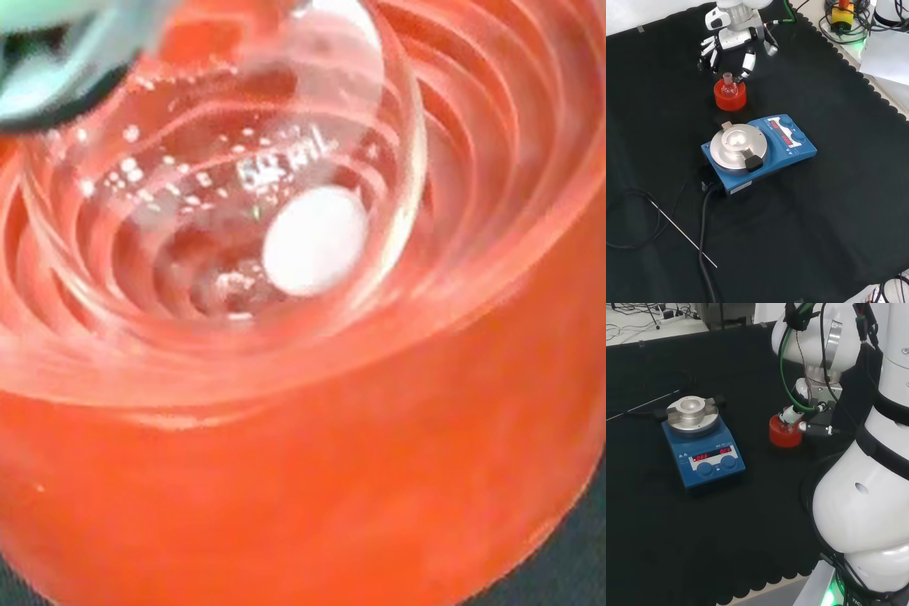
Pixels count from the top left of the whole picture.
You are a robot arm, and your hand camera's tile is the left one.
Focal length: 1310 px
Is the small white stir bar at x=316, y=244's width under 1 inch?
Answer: Yes.
